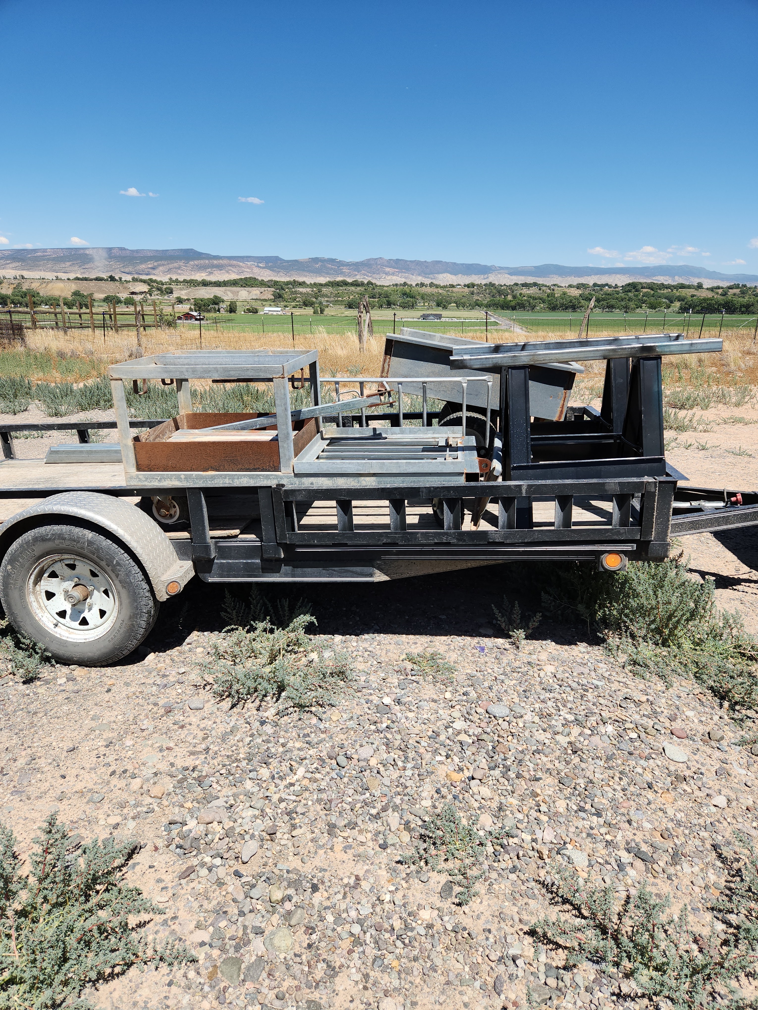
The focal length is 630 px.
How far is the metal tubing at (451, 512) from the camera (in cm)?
372.9
